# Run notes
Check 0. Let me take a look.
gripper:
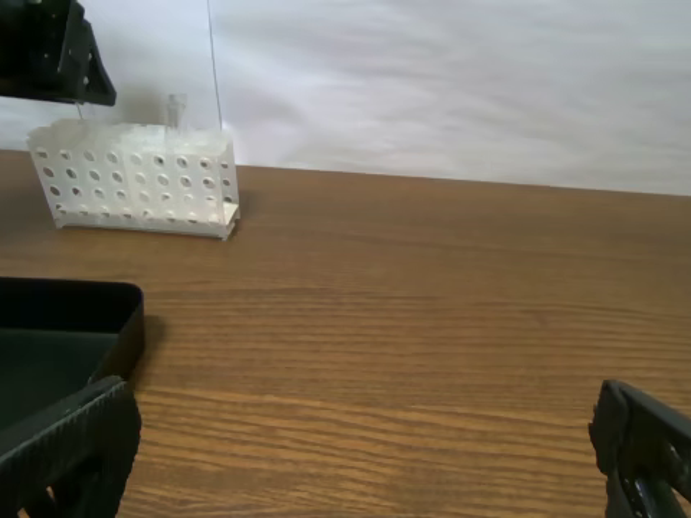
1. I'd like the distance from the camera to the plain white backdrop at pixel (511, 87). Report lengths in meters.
Around 0.557 m.
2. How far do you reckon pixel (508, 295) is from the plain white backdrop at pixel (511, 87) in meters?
Around 0.282 m.
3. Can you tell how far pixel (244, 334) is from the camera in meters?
Around 0.366 m.
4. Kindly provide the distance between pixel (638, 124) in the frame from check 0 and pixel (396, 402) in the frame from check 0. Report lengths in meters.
Around 0.489 m.
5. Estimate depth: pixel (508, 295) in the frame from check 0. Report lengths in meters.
Around 0.416 m.
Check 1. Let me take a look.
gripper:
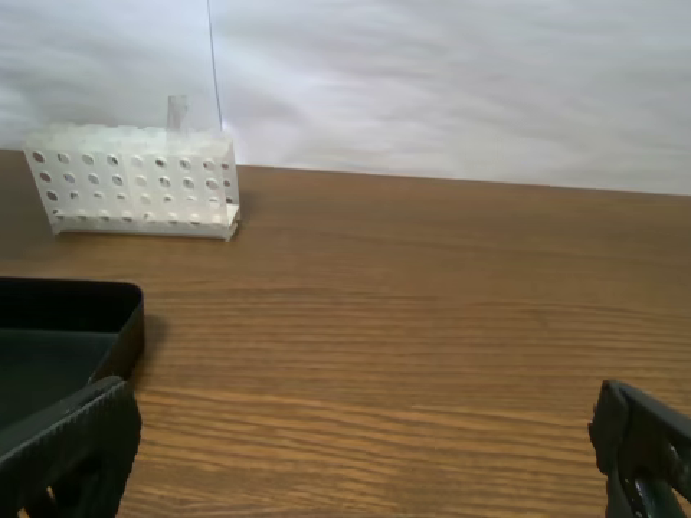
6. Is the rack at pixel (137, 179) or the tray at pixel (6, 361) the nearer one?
The tray.
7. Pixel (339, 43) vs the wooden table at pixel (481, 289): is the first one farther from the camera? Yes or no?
Yes.
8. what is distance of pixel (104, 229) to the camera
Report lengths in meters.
Around 0.484 m.
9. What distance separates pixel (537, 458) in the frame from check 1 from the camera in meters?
Around 0.280 m.
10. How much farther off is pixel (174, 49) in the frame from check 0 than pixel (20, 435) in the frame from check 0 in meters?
Around 0.493 m.
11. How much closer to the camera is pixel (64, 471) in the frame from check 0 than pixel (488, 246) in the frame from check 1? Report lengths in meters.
0.407 m.
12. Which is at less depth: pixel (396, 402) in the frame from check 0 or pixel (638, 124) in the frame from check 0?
Pixel (396, 402) in the frame from check 0.
